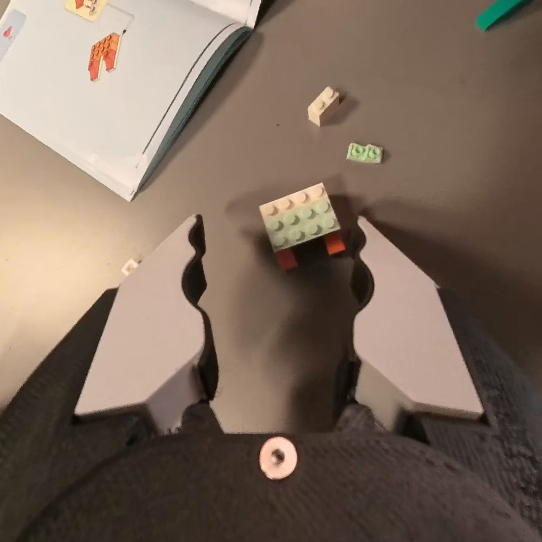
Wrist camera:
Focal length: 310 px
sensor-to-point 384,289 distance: 0.090 m
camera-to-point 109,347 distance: 0.076 m
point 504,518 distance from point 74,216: 0.216 m
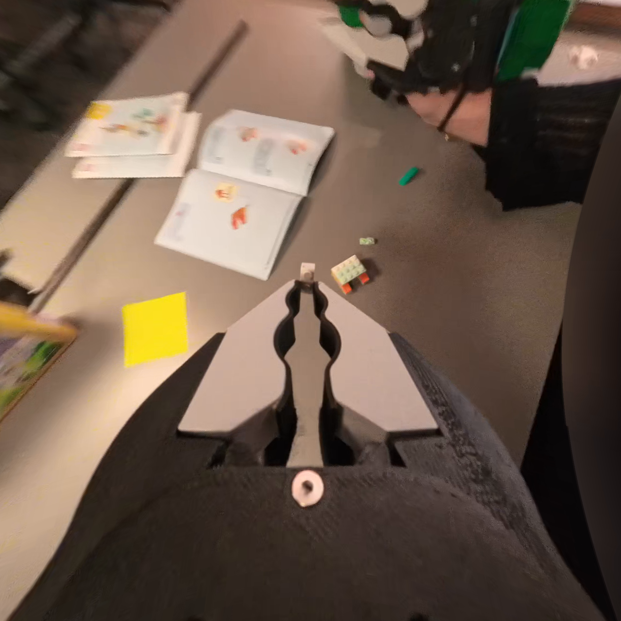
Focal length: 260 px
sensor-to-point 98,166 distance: 0.400 m
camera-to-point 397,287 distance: 0.305 m
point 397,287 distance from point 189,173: 0.329 m
